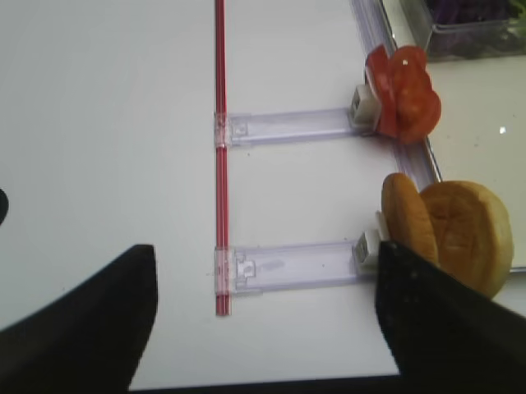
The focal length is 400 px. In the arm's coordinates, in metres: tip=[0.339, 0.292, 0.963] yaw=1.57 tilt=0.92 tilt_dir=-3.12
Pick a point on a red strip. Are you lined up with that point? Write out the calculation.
Red strip: pixel (222, 180)
Where the gripper would land, going straight down: (271, 360)
Error right in the image ≈ -0.042 m
Error up in the image ≈ 0.150 m
Image right, in the arm's axes = (cos(yaw), sin(yaw)) = (cos(1.57), sin(1.57)) = (0.001, 1.000)
Image up, in the arm's axes = (-sin(yaw), cos(yaw)) = (-1.000, 0.001)
Move = error right × image right + error up × image up = -0.042 × (0.001, 1.000) + 0.150 × (-1.000, 0.001) = (-0.150, -0.042) m
New position = tip + move = (0.339, 0.292) + (-0.150, -0.042) = (0.189, 0.250) m
Distance to move = √((-0.150)² + (-0.042)²) = 0.156 m
Lined up (within 0.02 m)? 0.156 ≥ 0.02, so no
